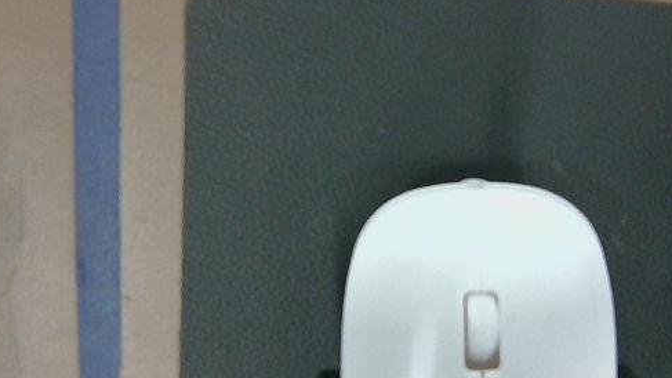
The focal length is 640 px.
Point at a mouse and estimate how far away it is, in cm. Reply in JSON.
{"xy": [479, 351], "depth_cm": 13.3}
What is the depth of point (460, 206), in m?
0.132
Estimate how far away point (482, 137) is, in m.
0.146
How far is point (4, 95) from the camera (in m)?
0.140
